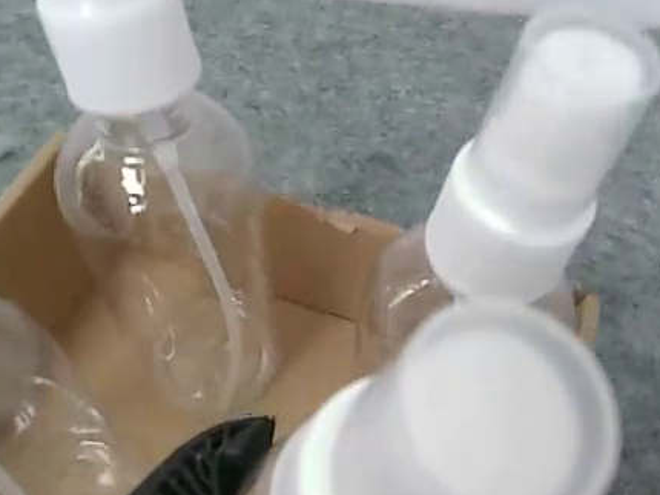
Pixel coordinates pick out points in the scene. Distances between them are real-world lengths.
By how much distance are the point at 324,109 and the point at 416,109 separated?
0.039 metres

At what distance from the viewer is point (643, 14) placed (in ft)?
1.080

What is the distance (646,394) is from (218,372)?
13.7cm

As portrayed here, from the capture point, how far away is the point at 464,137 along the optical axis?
288mm

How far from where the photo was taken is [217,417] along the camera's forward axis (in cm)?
21.4

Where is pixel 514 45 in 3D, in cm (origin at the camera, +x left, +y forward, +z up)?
(-8.7, 32.5, 9.4)

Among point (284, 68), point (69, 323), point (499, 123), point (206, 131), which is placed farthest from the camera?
point (284, 68)

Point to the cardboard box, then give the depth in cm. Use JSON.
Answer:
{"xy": [327, 254], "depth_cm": 20.6}

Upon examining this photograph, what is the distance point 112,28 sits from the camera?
0.406 feet

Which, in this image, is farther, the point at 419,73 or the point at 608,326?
the point at 419,73

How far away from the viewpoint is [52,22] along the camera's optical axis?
0.125 metres

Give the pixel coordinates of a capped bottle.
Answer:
(488,438)

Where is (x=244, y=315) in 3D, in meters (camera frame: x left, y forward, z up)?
(0.023, 0.189, -0.019)

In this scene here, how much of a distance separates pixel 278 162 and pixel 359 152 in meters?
0.033

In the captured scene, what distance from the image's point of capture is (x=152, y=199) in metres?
0.149

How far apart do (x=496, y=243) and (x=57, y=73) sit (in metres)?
0.245

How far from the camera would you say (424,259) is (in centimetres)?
13.6

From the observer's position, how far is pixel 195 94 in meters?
0.140

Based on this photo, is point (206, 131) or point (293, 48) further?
point (293, 48)
